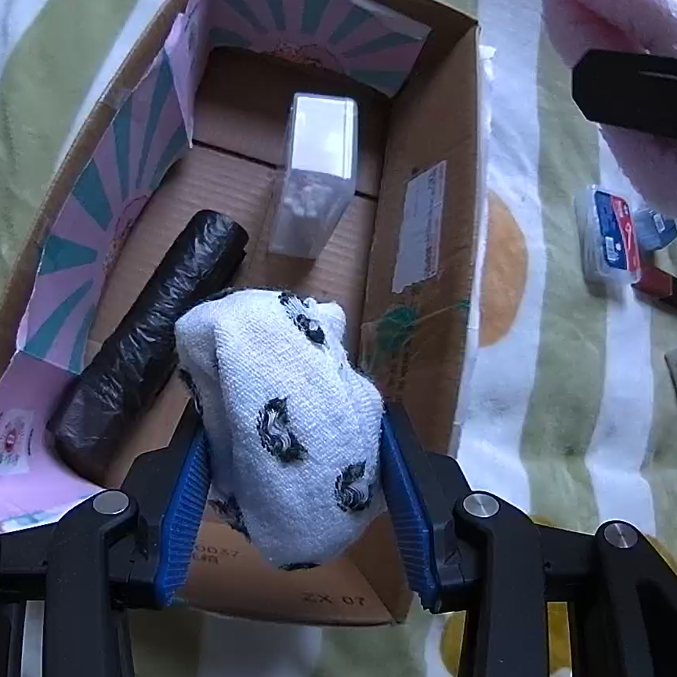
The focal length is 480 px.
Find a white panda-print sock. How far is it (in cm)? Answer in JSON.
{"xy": [290, 417], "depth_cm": 10.1}
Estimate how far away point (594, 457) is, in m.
0.300
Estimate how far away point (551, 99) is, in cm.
36.0
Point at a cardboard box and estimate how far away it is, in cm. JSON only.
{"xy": [435, 252], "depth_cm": 21.3}
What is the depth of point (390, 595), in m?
0.153
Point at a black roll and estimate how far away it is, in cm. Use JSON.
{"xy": [149, 338], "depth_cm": 22.5}
